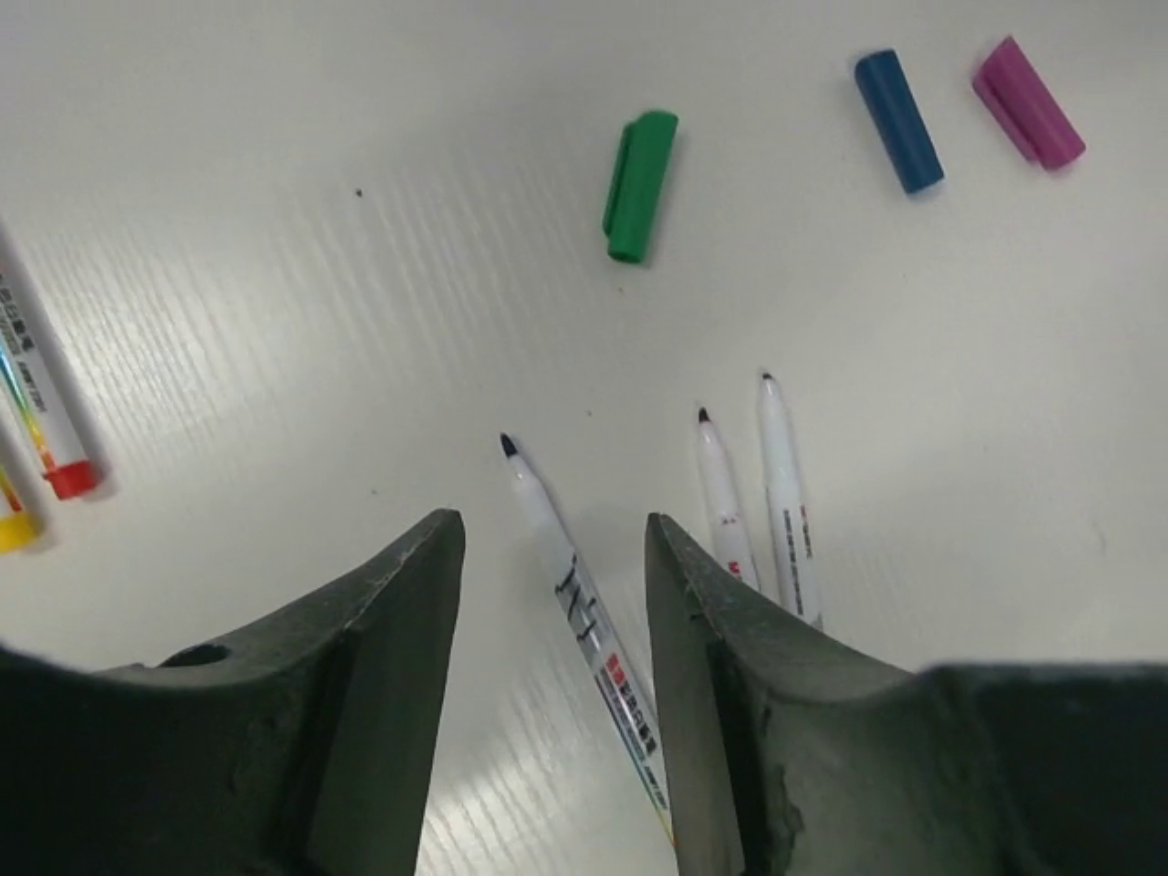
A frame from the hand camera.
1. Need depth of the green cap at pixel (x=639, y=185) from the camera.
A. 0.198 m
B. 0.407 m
A
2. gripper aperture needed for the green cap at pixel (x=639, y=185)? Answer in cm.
1.5 cm
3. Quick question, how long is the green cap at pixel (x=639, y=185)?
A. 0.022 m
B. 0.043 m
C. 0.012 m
B
